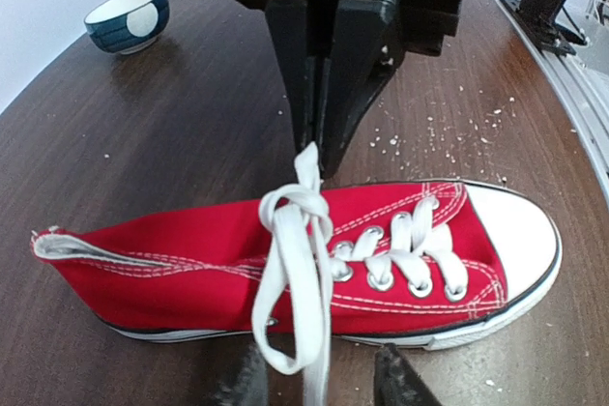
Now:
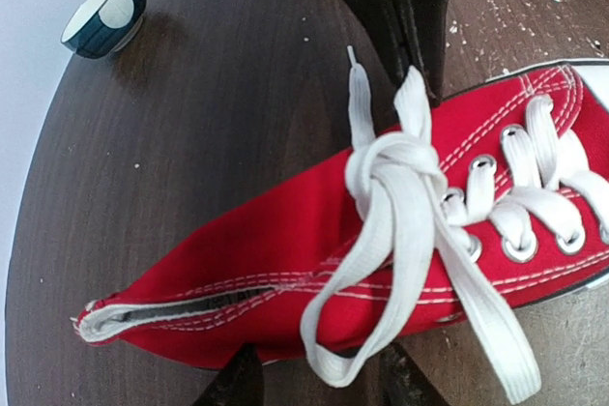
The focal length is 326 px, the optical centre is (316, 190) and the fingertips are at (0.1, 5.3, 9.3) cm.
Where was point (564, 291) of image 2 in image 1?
[415, 334]
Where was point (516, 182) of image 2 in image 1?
[393, 246]
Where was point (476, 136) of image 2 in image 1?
[375, 214]
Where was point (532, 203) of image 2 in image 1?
[397, 257]
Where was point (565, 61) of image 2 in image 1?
[461, 180]
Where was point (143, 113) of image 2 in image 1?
[127, 116]
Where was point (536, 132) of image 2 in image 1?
[417, 219]
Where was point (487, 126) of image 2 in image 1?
[386, 209]
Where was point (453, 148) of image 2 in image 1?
[356, 217]
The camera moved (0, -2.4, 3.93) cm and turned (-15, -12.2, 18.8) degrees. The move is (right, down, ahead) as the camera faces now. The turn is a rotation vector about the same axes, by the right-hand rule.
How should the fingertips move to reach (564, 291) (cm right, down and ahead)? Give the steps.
Same point in image 1: (415, 334)
Lens distortion: too large to triangulate
Depth: about 8.0 cm
Right of the camera: about 7.9 cm
Down from the camera: about 3.2 cm
From the fingertips = (right, down, depth) - fingertips = (7.9, 3.2, 8.0) - (0.1, 5.3, 9.3) = (7.8, -2.1, -1.3) cm
Between the fingers? no
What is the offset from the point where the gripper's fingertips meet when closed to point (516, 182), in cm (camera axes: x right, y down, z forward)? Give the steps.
Same point in image 1: (393, 246)
Lens distortion: large, but it has little effect on this depth
Without the rotation = (393, 246) rotated by (15, 12.2, -18.8) degrees = (472, 120)
Shift in y = 120 - 182 = -62 px
Pixels from centre = 120 - 190 = -70 px
Depth = (focal length * move down - pixels from centre * move ahead) / shift = (326 * (-2.4) - (-70) * 3.93) / (-62) = (-782.4 - (-275.1)) / (-62) = -507.3 / (-62) = 8.2 cm
Right of the camera: about 5.8 cm
Down from the camera: about -0.2 cm
From the fingertips = (right, down, depth) - fingertips = (5.8, -0.2, 8.2) - (0.1, 5.3, 9.3) = (5.7, -5.5, -1.1) cm
Between the fingers? no
